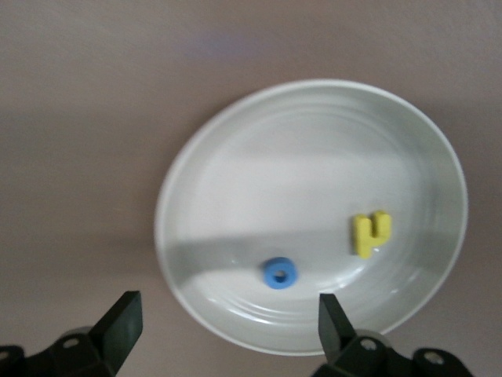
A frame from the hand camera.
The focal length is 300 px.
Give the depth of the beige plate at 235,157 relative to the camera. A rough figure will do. Close to 20 centimeters.
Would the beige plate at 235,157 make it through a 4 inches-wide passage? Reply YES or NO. NO
